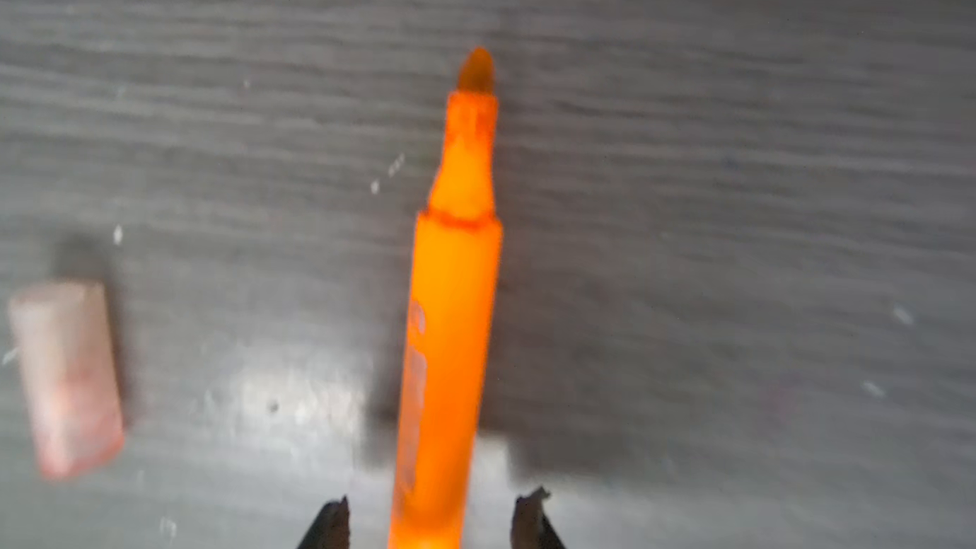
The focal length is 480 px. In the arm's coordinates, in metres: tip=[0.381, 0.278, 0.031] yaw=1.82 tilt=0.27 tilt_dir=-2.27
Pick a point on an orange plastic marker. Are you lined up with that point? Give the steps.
Orange plastic marker: at (456, 259)
Where the gripper would land: (431, 526)
Gap right in the picture ~ 0.005 m
Gap up in the picture ~ 0.051 m
Picture right, in the arm's axes = (cos(yaw), sin(yaw)) = (cos(1.82), sin(1.82)) = (-0.247, 0.969)
Picture up, in the arm's axes = (-sin(yaw), cos(yaw)) = (-0.969, -0.247)
Move = gap right * picture right + gap up * picture up = 0.005 * (-0.247, 0.969) + 0.051 * (-0.969, -0.247) = (-0.051, -0.008) m
Goal = tip + move = (0.381, 0.278) + (-0.051, -0.008) = (0.330, 0.270) m
Distance to move = sqrt((-0.051)**2 + (-0.008)**2) = 0.052 m
Lined up (within 0.02 m)? 0.052 >= 0.02, so no
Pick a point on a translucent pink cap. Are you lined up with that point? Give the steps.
Translucent pink cap: at (60, 318)
Where the gripper would land: (431, 526)
Gap right in the picture ~ -0.072 m
Gap up in the picture ~ 0.038 m
Picture right, in the arm's axes = (cos(yaw), sin(yaw)) = (cos(1.82), sin(1.82)) = (-0.247, 0.969)
Picture up, in the arm's axes = (-sin(yaw), cos(yaw)) = (-0.969, -0.247)
Move = gap right * picture right + gap up * picture up = -0.072 * (-0.247, 0.969) + 0.038 * (-0.969, -0.247) = (-0.019, -0.079) m
Goal = tip + move = (0.381, 0.278) + (-0.019, -0.079) = (0.362, 0.199) m
Distance to move = sqrt((-0.019)**2 + (-0.079)**2) = 0.081 m
Lined up (within 0.02 m)? 0.081 >= 0.02, so no
